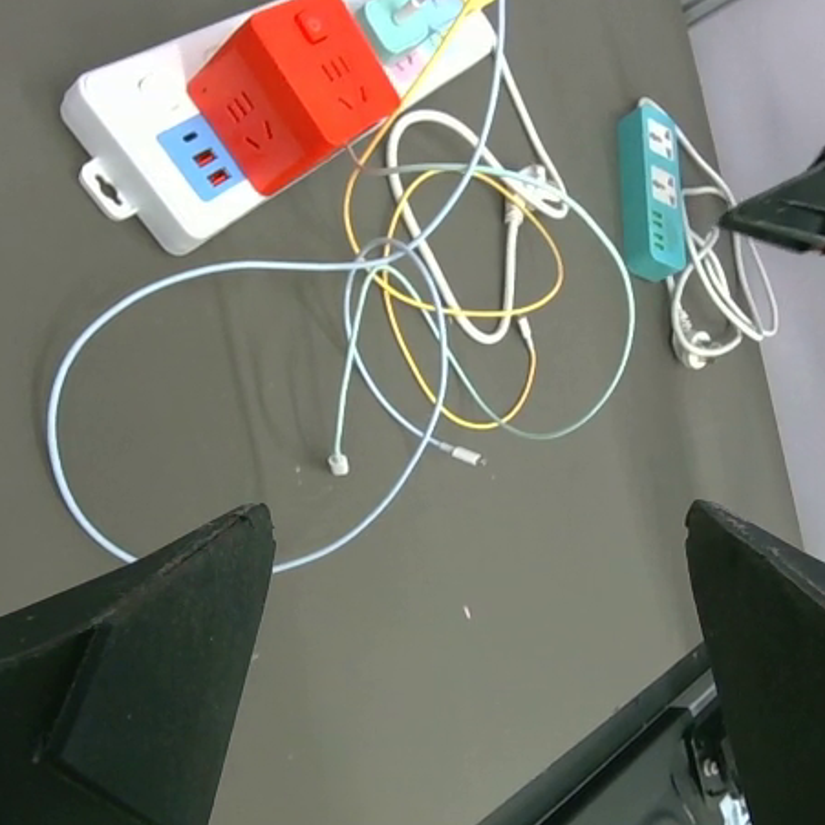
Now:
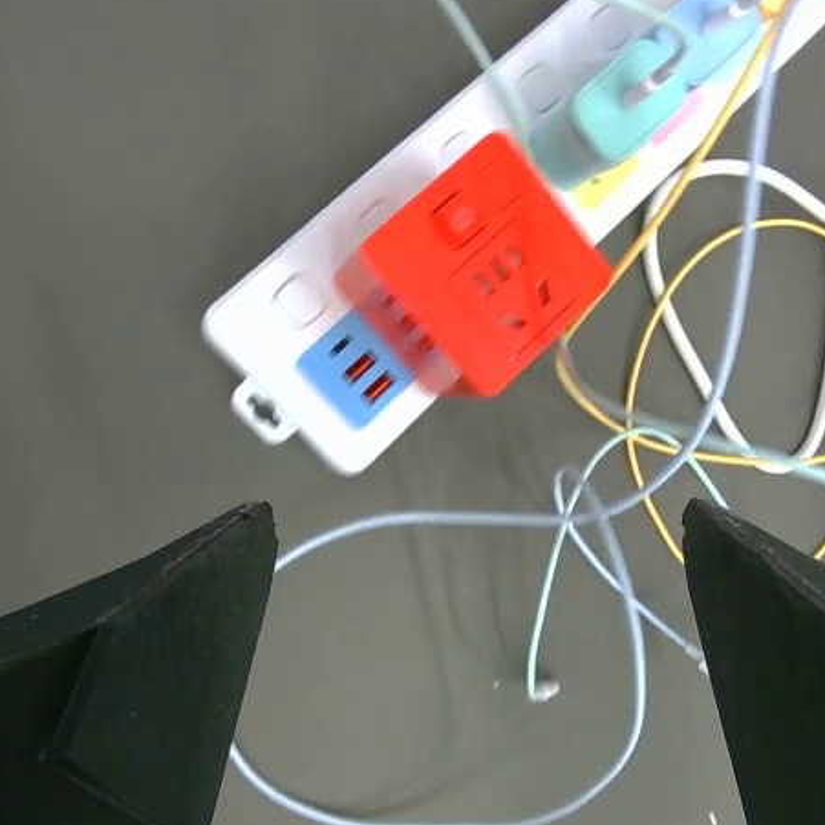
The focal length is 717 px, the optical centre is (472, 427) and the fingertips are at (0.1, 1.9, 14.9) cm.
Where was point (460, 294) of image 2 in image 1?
[313, 72]
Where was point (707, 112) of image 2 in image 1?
[426, 75]
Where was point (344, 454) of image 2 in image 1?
[192, 220]
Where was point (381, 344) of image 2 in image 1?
[220, 147]
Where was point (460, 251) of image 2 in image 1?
[312, 45]
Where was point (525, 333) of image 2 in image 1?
[353, 114]
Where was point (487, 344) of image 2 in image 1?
[332, 110]
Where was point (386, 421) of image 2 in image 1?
[224, 204]
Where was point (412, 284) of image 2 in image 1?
[283, 53]
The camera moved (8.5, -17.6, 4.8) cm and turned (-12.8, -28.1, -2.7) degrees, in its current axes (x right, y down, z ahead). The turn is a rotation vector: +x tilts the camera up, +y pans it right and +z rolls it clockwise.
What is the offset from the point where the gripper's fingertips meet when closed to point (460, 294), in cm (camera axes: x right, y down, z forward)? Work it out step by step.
In image 1: (313, 72)
Lens distortion: small
Corrected for the turn = (313, 72) rotated by (12.8, 28.1, 2.7) degrees = (702, -168)
Parallax in y = -168 - 294 = -462 px
Pixels from centre = -168 - 427 = -595 px
Depth = (focal length * move down - pixels from centre * move ahead) / parallax = (717 * (-17.6) - (-595) * 4.8) / (-462) = (-12619.2 - (-2856)) / (-462) = -9763.2 / (-462) = 21.1 cm
Right of the camera = (x - centre x) * depth / focal length = (460 - 472) * 21.1 / 717 = -0.4 cm
Down from the camera = (y - centre y) * depth / focal length = (294 - 427) * 21.1 / 717 = -3.9 cm
From the fingertips = (right, down, depth) - fingertips = (-0.4, -3.9, 21.1) - (0.1, 1.9, 14.9) = (-0.5, -5.8, 6.2) cm
Would closing now pinch that exact spot? no
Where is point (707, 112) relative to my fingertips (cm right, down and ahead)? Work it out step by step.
In image 1: (426, 75)
Lens distortion: small
Corrected for the turn = (426, 75) rotated by (12.8, 28.1, 2.7) degrees = (851, -205)
Parallax in y = -205 - 112 = -317 px
Pixels from centre = -205 - 427 = -632 px
Depth = (focal length * move down - pixels from centre * move ahead) / parallax = (717 * (-17.6) - (-632) * 4.8) / (-317) = (-12619.2 - (-3033.6)) / (-317) = -9585.6 / (-317) = 30.2 cm
Right of the camera ≈ 10.0 cm
Down from the camera ≈ -13.4 cm
From the fingertips = (right, down, depth) - fingertips = (10.0, -13.4, 30.2) - (0.1, 1.9, 14.9) = (9.9, -15.3, 15.3) cm
Would closing now pinch that exact spot? no
